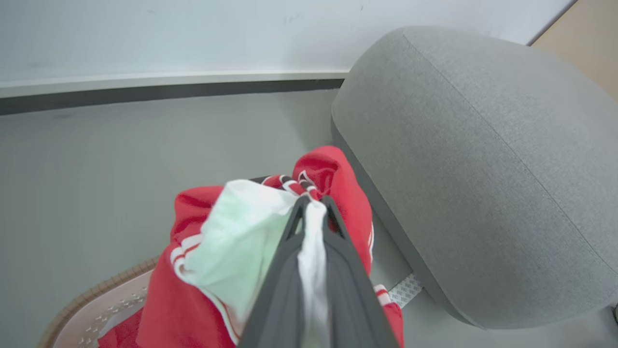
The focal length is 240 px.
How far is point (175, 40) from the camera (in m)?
0.467
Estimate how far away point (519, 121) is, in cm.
32.9
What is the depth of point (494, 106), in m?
0.338
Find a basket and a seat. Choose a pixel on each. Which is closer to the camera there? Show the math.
Basket: at (96, 290), depth ≈ 22.4 cm
Seat: at (482, 169), depth ≈ 32.9 cm
Comparison: 22.4 < 32.9
Closer to the camera: basket
